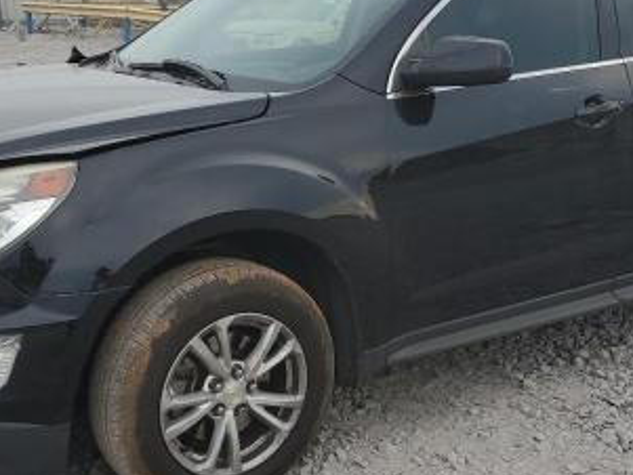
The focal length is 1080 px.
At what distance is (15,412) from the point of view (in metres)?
2.98

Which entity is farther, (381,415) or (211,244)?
(381,415)

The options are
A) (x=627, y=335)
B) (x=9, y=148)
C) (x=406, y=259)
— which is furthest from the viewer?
(x=627, y=335)

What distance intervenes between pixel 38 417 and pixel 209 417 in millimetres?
520

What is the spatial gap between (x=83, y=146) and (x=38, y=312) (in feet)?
1.59

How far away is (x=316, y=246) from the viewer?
11.1ft

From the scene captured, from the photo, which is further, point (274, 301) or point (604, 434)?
point (604, 434)

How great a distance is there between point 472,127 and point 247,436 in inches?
50.4

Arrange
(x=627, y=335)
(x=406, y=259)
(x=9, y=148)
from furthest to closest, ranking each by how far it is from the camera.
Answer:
(x=627, y=335) → (x=406, y=259) → (x=9, y=148)

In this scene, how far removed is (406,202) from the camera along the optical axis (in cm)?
355

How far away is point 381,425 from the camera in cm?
393

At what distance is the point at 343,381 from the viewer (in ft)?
11.9

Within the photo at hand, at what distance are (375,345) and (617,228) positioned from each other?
3.78 feet

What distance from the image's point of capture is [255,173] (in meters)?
3.23

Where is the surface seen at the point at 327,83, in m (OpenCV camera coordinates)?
(0.03, -0.50, 3.49)

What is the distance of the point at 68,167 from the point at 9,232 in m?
0.24

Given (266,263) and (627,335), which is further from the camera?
(627,335)

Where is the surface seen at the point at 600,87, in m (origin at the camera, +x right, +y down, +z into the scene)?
(1.06, -0.56, 4.04)

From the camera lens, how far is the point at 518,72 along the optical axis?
388 cm

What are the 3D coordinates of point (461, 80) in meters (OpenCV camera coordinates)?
(0.47, -0.50, 3.50)

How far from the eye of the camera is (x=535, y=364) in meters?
4.49

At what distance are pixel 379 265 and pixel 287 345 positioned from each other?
423 mm

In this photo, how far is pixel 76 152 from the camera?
304cm
